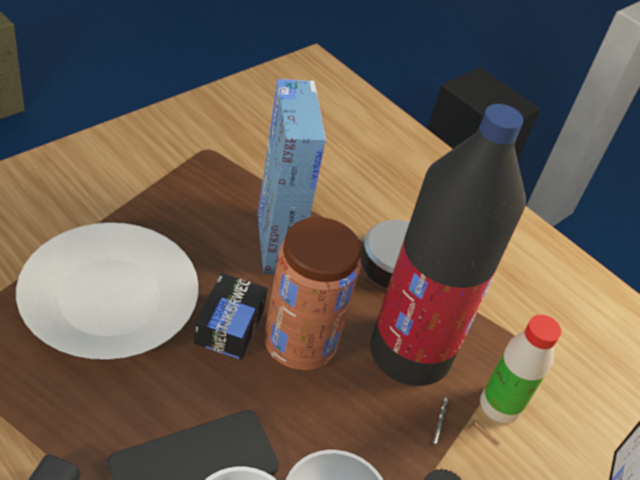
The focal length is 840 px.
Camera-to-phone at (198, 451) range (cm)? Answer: 74.7
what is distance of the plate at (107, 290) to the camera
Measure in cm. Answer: 86.0
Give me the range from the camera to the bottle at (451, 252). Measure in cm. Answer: 70.3
